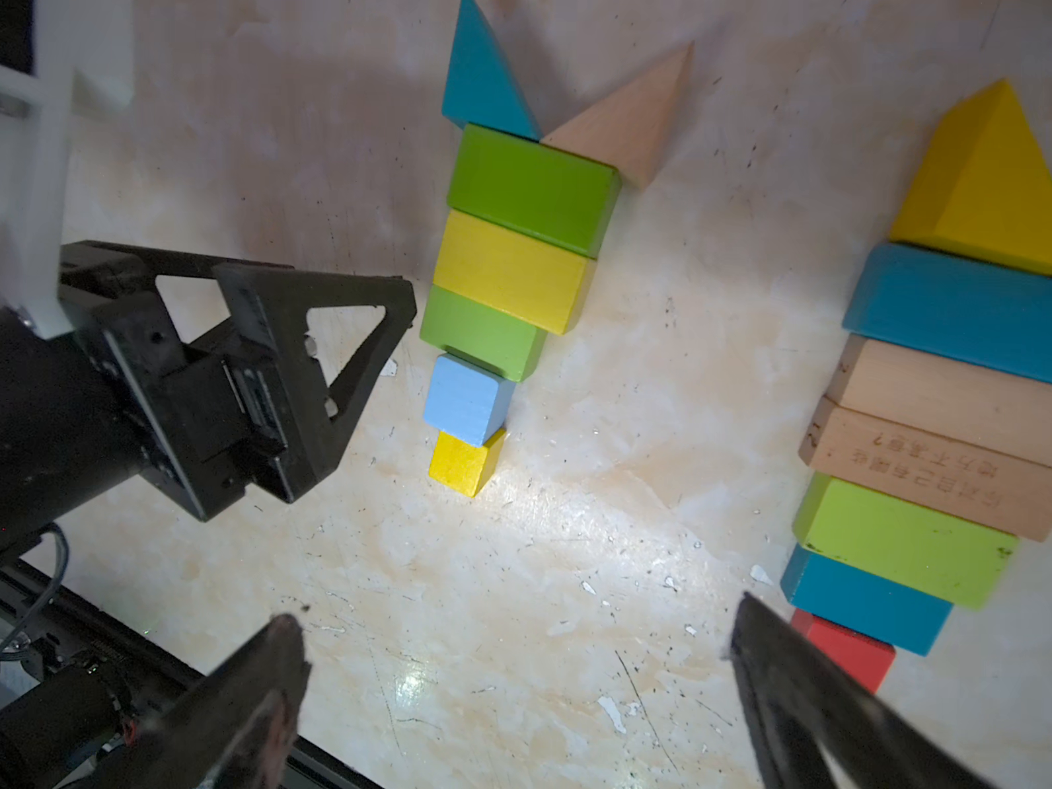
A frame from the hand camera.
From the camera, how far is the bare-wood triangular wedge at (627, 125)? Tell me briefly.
Close to 15.7 cm.
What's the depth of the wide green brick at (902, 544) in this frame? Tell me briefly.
16.6 cm, roughly.
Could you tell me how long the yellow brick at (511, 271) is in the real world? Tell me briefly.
It's about 6.3 cm long.
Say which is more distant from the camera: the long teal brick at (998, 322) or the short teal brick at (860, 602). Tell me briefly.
The farther one is the short teal brick.
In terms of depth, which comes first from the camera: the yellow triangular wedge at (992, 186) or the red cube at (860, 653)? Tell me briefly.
The yellow triangular wedge sits closer.
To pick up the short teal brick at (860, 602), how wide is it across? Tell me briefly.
Somewhere near 2.3 cm.
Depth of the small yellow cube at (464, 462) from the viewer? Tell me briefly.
About 20.3 cm.
